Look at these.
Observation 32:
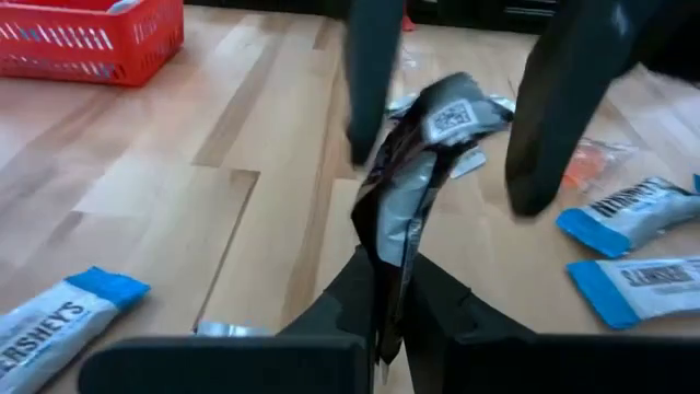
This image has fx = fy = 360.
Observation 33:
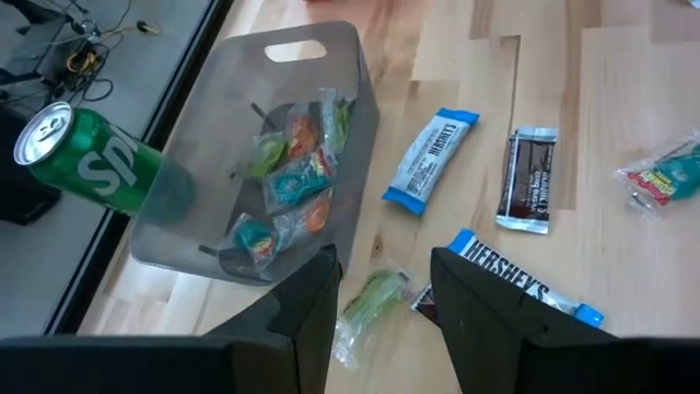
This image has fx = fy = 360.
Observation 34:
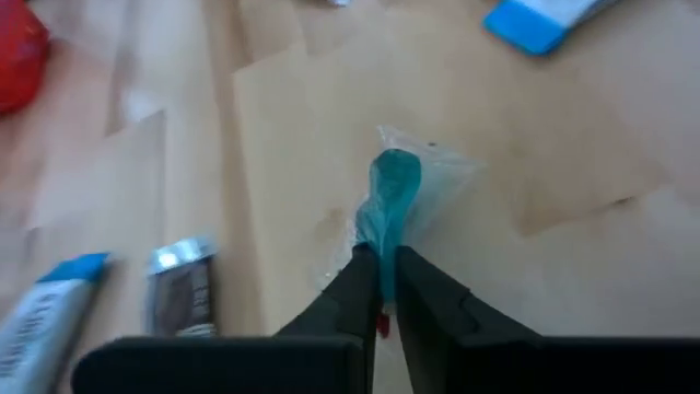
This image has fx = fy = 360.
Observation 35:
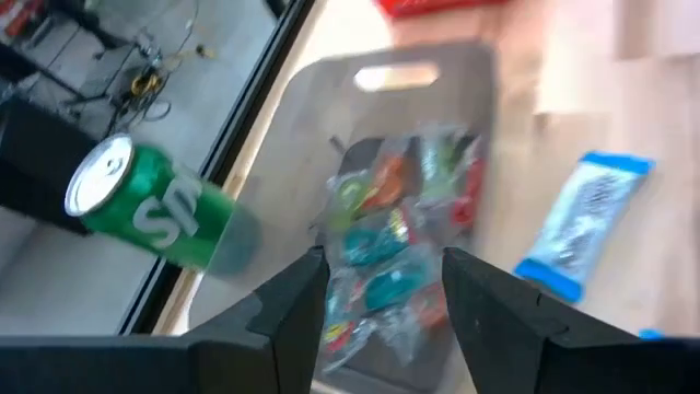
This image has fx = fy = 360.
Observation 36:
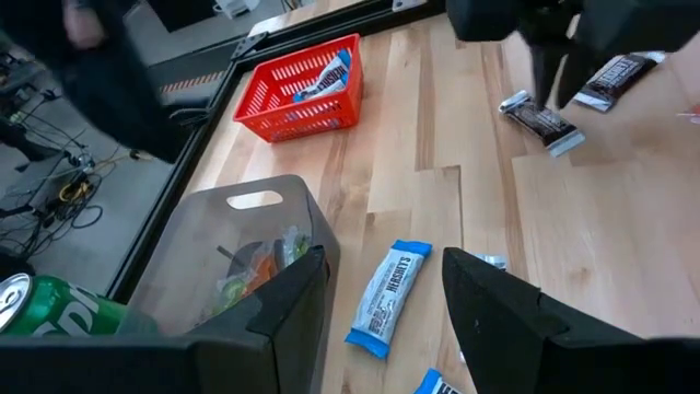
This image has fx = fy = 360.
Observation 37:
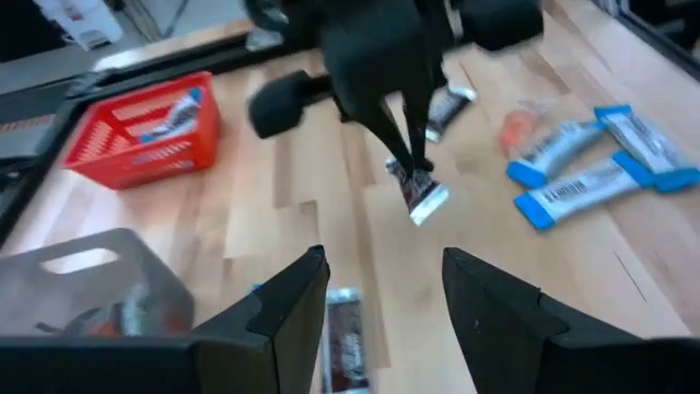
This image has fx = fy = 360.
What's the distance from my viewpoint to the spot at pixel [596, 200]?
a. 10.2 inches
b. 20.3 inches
a

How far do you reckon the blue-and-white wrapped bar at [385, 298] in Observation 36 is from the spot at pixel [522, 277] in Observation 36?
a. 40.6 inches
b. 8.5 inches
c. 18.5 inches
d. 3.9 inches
d

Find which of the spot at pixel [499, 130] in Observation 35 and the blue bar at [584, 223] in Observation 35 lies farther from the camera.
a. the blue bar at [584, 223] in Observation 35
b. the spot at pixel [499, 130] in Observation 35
b

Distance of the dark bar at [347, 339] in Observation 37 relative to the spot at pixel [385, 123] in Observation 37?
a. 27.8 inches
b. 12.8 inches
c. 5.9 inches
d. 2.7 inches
c

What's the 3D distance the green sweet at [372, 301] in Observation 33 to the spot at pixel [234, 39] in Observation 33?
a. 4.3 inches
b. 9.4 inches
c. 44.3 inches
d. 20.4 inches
b

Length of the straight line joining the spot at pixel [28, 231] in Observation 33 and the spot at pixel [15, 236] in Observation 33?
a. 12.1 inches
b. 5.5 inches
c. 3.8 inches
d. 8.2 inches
c

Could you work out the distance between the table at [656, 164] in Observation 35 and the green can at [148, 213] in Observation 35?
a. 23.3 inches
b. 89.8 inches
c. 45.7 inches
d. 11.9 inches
d

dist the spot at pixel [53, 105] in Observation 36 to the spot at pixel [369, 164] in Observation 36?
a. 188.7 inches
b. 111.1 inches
a

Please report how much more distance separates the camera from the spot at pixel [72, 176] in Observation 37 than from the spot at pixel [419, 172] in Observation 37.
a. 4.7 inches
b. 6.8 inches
b

